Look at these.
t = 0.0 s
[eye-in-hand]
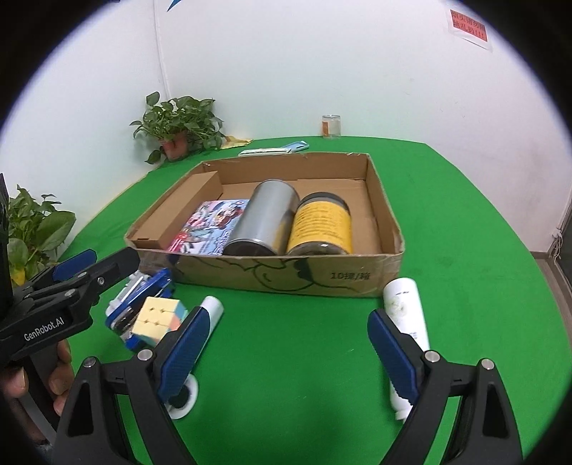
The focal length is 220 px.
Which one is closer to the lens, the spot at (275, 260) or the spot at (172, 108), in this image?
the spot at (275, 260)

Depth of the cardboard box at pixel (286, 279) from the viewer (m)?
0.262 metres

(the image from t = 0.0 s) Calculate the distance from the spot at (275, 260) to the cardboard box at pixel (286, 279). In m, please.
0.033 metres

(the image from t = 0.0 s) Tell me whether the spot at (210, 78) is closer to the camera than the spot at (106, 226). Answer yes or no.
no

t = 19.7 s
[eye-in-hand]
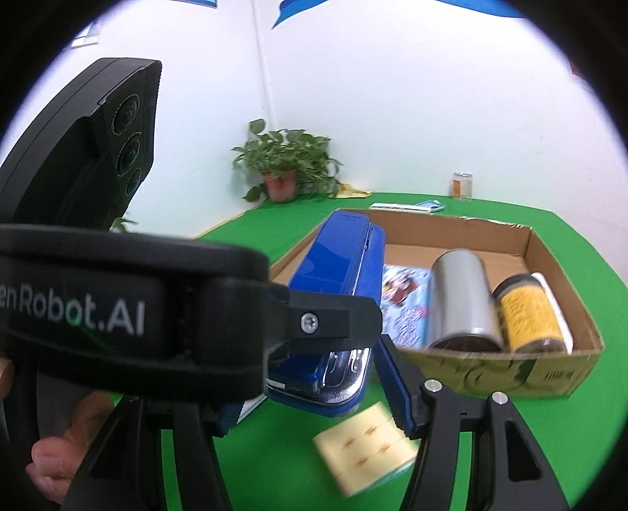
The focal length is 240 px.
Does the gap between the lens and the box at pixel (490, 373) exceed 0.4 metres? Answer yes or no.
no

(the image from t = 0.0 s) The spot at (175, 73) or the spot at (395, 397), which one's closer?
the spot at (395, 397)

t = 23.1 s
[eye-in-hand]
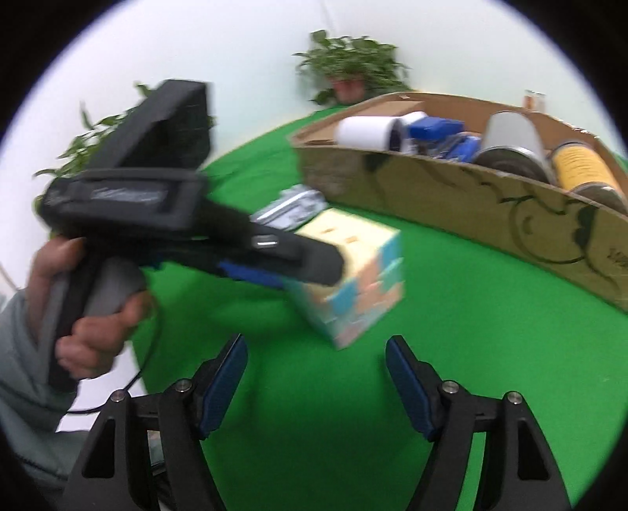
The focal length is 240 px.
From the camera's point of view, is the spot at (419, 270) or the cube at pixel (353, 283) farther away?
the spot at (419, 270)

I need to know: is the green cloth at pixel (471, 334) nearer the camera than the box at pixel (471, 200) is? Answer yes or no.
yes

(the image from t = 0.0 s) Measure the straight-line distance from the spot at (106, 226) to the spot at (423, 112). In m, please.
1.407 metres

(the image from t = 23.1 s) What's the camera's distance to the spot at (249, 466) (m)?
0.105 metres

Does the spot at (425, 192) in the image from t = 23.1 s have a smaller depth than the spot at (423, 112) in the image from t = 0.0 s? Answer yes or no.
yes

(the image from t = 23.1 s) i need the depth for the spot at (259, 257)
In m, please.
0.097 metres

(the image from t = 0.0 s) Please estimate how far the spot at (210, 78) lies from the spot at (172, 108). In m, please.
0.252 metres

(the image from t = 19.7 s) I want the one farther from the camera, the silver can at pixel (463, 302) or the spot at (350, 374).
the silver can at pixel (463, 302)

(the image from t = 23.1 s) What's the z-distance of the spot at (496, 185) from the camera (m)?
0.125 metres

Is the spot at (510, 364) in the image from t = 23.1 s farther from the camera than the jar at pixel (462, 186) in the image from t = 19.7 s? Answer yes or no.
no

